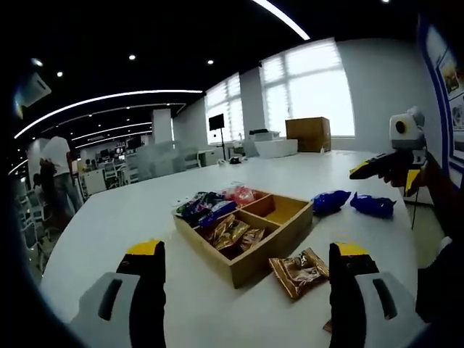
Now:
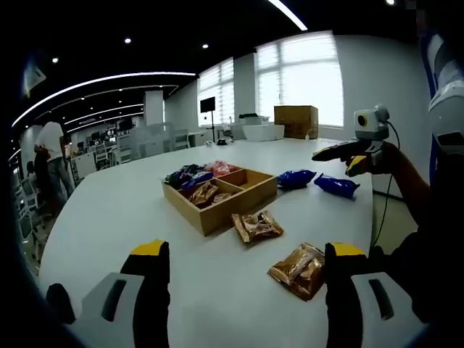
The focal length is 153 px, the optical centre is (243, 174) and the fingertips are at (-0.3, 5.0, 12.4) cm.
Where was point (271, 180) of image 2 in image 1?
[307, 208]
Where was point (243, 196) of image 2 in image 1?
[280, 234]
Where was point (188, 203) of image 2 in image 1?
[213, 250]
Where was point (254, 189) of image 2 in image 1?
[291, 224]
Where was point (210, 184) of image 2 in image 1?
[235, 219]
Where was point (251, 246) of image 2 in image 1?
[298, 298]
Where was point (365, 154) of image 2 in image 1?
[416, 168]
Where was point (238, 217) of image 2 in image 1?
[278, 263]
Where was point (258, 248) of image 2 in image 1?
[306, 300]
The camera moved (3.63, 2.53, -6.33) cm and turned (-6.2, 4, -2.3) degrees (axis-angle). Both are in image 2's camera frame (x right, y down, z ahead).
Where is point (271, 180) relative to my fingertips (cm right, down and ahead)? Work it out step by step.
Same point in image 1: (307, 208)
Lens distortion: too large to triangulate
Estimated depth ≈ 33.5 cm
Right of the camera = (x - centre x) × depth / focal length = (271 - 243) × 33.5 / 153 = 6.1 cm
Down from the camera = (y - centre y) × depth / focal length = (180 - 174) × 33.5 / 153 = 1.3 cm
From the fingertips = (right, down, depth) - fingertips = (6.1, 1.3, 33.5) - (-0.3, 5.0, 12.4) = (6.4, -3.7, 21.1) cm
Is that point where the fingertips would close? no
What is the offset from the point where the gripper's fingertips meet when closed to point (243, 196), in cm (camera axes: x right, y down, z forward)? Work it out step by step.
Same point in image 1: (280, 234)
Lens distortion: too large to triangulate
Estimated depth ≈ 27.5 cm
Right of the camera = (x - centre x) × depth / focal length = (243 - 243) × 27.5 / 153 = 0.0 cm
Down from the camera = (y - centre y) × depth / focal length = (196 - 174) × 27.5 / 153 = 4.0 cm
From the fingertips = (right, down, depth) - fingertips = (0.0, 4.0, 27.5) - (-0.3, 5.0, 12.4) = (0.3, -1.0, 15.1) cm
Is that point where the fingertips would close? no
